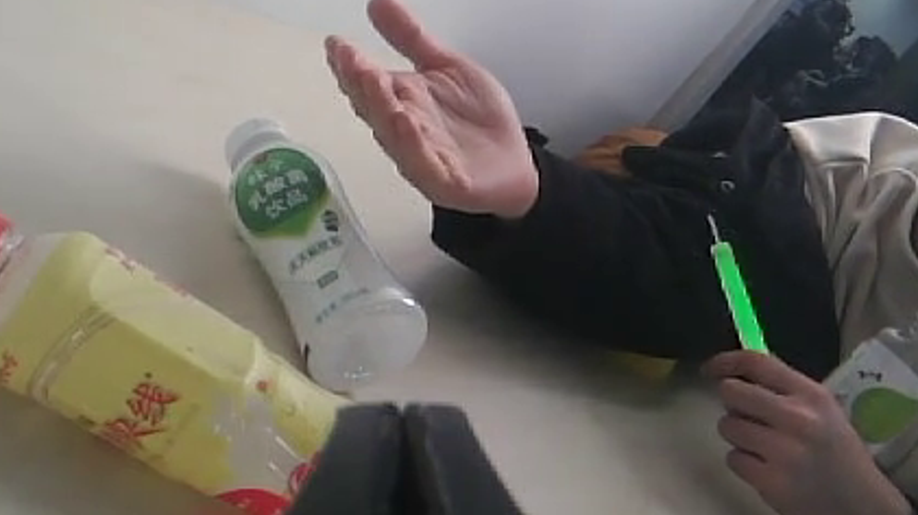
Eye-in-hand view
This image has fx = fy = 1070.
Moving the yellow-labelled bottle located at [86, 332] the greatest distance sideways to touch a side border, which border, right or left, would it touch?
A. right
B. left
A. right
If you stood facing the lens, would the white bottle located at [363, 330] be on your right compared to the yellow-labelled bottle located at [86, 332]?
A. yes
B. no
B. no
